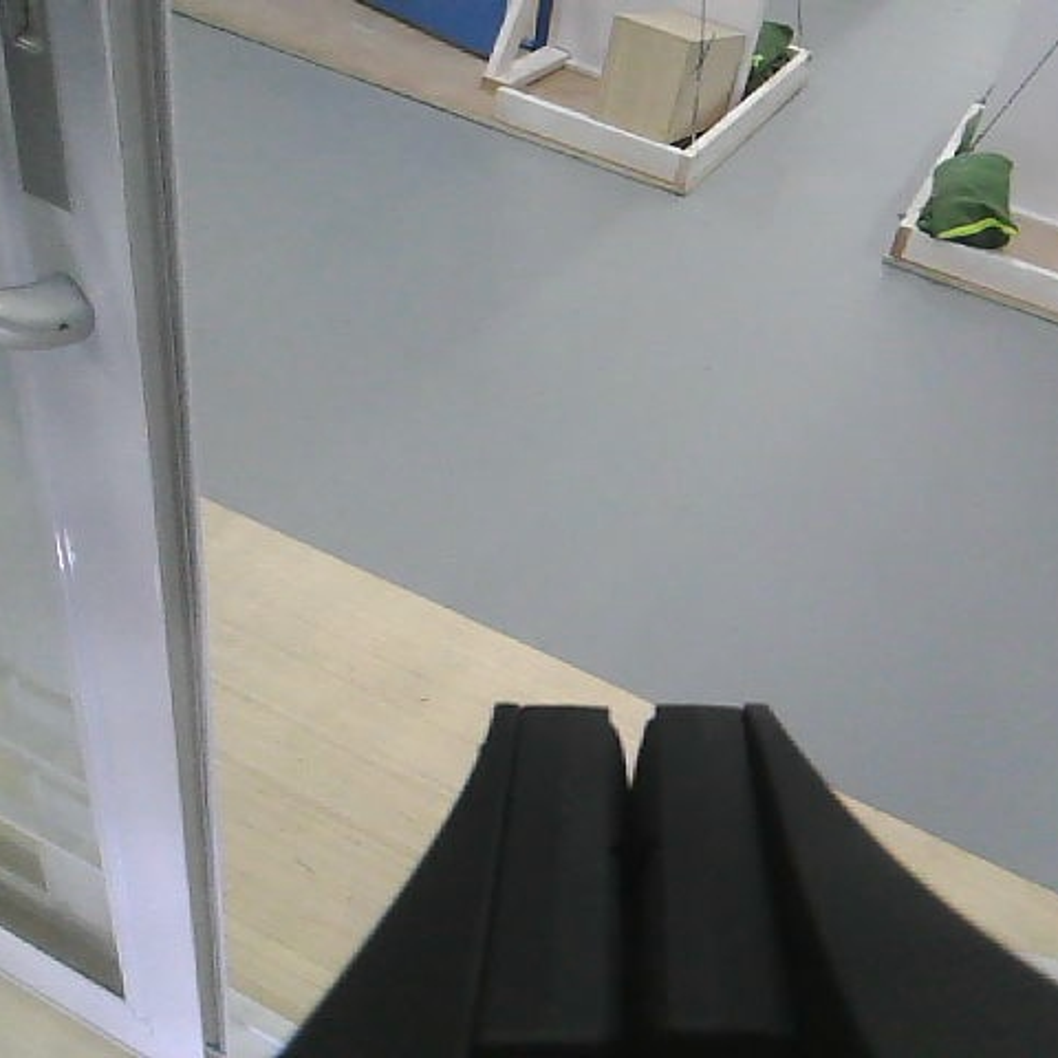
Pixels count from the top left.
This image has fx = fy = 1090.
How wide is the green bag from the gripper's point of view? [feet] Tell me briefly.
Roughly 0.6 ft.

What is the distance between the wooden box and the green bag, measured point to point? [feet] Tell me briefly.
Around 2.4 ft, point to point.

